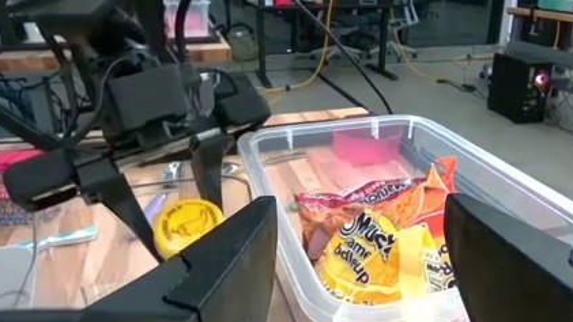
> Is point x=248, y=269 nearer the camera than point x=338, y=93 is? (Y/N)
Y
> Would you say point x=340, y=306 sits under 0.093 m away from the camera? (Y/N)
N
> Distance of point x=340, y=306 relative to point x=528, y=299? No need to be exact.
0.13 m
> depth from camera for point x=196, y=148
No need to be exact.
0.36 m
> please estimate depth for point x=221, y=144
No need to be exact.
0.35 m
